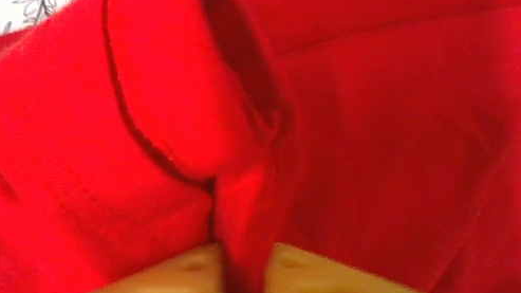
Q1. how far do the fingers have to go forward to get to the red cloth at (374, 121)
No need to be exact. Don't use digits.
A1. sixty-five millimetres

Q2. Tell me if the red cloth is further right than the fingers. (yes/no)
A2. yes

